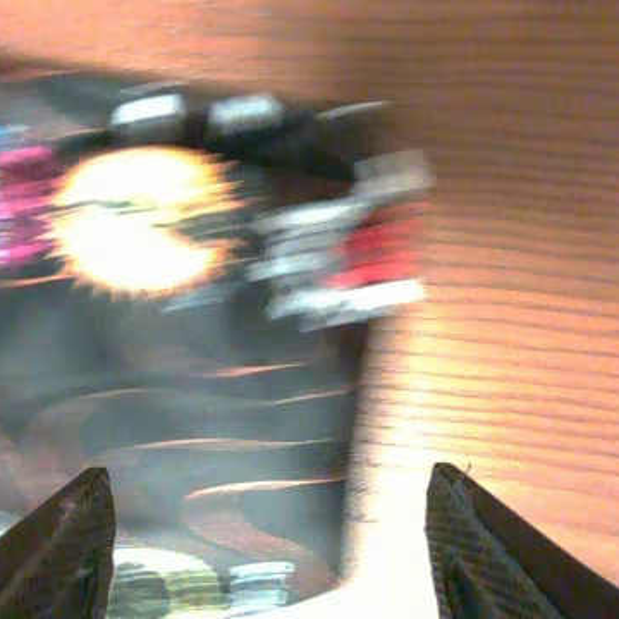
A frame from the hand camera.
Question: Please say if the yellow sun emblem near [136, 189] is on the left or right of the tool.
Answer: left

Question: depth of the yellow sun emblem near [136, 189]
(in millimeters) No need to be exact. Write numbers in words.
Answer: one hundred fifty-four millimetres

